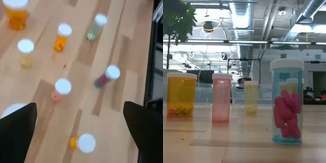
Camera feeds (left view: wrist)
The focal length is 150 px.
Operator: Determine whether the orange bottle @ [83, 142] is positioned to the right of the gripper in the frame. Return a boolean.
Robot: True
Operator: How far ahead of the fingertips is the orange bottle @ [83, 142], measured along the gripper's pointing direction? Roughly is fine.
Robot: 3 in or so.
